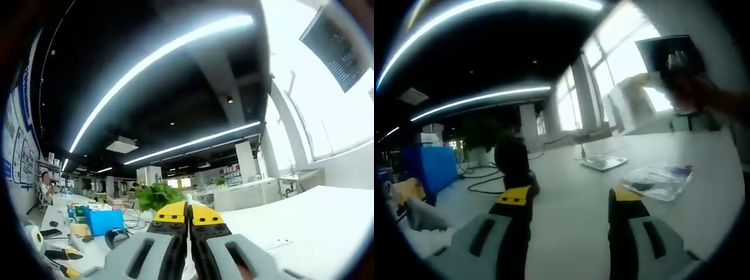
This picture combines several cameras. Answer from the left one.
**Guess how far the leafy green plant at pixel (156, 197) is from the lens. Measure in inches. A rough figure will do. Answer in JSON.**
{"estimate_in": 29}

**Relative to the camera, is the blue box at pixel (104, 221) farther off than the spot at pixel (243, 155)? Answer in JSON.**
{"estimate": false}

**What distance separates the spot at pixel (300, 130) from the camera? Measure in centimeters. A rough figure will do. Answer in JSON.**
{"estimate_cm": 142}

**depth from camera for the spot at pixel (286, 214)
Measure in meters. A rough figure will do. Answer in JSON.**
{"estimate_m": 0.42}

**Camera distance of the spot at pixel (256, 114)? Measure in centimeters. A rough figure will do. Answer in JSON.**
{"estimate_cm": 338}

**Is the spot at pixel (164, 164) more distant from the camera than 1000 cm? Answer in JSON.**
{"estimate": false}

